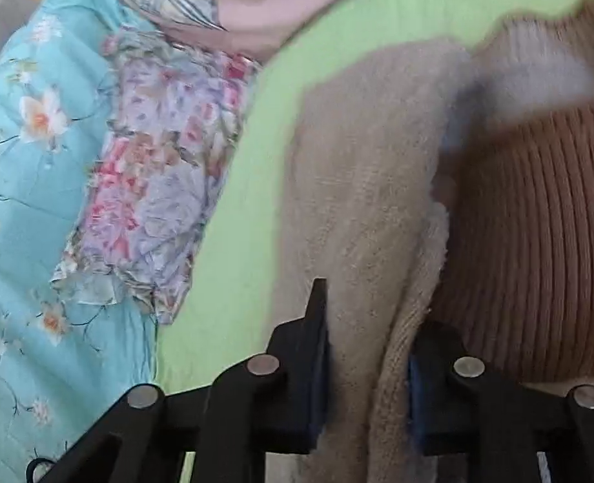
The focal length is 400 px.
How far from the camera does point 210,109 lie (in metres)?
0.568

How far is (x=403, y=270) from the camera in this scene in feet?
0.328

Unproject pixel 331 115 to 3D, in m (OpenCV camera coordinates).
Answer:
(0.012, -0.046, 0.140)

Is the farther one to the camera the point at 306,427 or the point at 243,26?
the point at 243,26

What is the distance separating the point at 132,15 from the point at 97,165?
0.812 ft

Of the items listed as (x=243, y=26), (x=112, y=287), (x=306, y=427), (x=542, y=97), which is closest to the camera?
(x=306, y=427)

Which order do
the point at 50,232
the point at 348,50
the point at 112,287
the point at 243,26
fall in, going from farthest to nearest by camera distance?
the point at 112,287 > the point at 50,232 > the point at 243,26 > the point at 348,50

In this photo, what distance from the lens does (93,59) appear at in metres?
0.547

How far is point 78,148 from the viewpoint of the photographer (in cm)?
57.3

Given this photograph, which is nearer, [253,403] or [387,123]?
[253,403]

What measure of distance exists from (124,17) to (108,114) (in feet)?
0.532

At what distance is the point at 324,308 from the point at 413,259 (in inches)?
1.06

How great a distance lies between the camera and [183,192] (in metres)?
0.577

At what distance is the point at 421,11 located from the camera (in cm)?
22.1

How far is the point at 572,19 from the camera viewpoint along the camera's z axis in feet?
0.347

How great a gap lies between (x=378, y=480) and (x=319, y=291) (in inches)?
2.11

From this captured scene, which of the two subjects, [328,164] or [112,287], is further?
[112,287]

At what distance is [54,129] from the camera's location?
0.548m

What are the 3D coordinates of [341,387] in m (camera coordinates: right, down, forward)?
(0.010, 0.036, 0.093)

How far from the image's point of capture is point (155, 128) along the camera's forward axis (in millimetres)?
556

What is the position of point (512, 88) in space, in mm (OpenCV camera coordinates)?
(80, -56, 124)

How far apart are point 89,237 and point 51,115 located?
0.695 feet

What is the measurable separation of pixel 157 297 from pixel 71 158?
26.7cm
